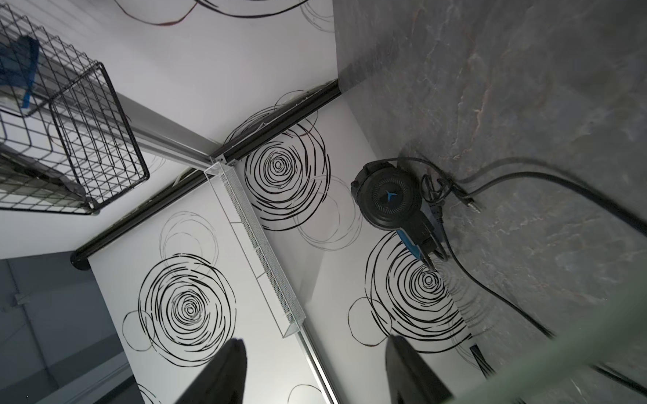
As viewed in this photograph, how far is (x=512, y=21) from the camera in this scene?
0.464ft

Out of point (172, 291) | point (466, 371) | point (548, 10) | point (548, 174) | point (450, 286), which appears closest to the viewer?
point (548, 10)

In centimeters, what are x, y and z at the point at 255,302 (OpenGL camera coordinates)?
(-19.9, -27.5, -70.1)

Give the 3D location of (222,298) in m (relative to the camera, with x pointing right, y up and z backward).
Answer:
(-0.301, -0.269, -0.714)

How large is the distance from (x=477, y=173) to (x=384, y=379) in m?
0.62

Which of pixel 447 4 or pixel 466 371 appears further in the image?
pixel 466 371

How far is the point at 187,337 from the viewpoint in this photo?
719mm

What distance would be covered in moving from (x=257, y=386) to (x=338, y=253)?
426 millimetres

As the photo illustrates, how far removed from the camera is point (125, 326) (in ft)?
2.46

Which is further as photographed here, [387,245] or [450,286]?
[387,245]

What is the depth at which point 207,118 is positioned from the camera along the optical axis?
0.58m

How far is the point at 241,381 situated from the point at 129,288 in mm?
913

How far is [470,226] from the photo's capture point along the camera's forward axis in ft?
1.02

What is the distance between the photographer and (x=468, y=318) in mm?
526

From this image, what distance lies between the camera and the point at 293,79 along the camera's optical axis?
0.61m

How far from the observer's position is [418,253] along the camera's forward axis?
0.48m

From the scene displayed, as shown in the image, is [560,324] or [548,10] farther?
[560,324]

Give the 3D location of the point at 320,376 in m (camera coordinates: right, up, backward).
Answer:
(-0.009, -0.441, -0.651)

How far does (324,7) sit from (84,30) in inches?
14.22

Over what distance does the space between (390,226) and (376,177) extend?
79 mm

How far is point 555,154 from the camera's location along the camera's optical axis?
155 millimetres

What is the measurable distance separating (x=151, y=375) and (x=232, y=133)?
736mm

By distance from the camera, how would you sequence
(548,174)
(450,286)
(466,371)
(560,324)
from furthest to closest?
1. (466,371)
2. (450,286)
3. (560,324)
4. (548,174)
